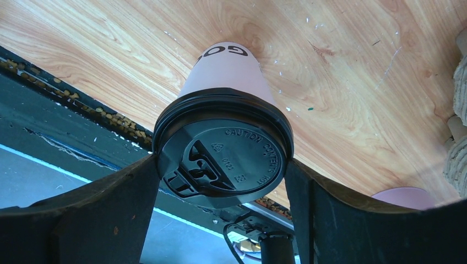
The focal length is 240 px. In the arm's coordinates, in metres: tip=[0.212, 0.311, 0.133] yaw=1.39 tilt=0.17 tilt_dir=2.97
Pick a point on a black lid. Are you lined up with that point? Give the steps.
Black lid: pixel (222, 140)
Spot straight below the gripper: (221, 159)
Offset right in the picture ≈ 0.001 m
Offset up in the picture ≈ 0.022 m
Picture right, in the arm's axes = (cos(yaw), sin(yaw)) = (cos(1.39), sin(1.39)) = (0.180, 0.984)
Picture up, in the arm's axes = (-sin(yaw), cos(yaw)) = (-0.984, 0.180)
Move = offset right × picture right + offset up × picture up = 0.001 × (0.180, 0.984) + 0.022 × (-0.984, 0.180) = (-0.021, 0.005) m
Goal = tip + move = (0.212, 0.311) + (-0.021, 0.005) = (0.191, 0.316) m
Length of the move = √((-0.021)² + 0.005²) = 0.022 m
Lined up (within 0.02 m)? 0.022 ≥ 0.02, so no
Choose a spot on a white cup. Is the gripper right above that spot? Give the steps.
White cup: pixel (226, 68)
Spot straight below the gripper: (221, 159)
Offset right in the picture ≈ 0.002 m
Offset up in the picture ≈ 0.038 m
Picture right, in the arm's axes = (cos(yaw), sin(yaw)) = (cos(1.39), sin(1.39)) = (0.180, 0.984)
Picture up, in the arm's axes = (-sin(yaw), cos(yaw)) = (-0.984, 0.180)
Move = offset right × picture right + offset up × picture up = 0.002 × (0.180, 0.984) + 0.038 × (-0.984, 0.180) = (-0.037, 0.009) m
Goal = tip + move = (0.212, 0.311) + (-0.037, 0.009) = (0.175, 0.320) m
Length of the move = √((-0.037)² + 0.009²) = 0.038 m
Lined up (within 0.02 m)? 0.038 ≥ 0.02, so no
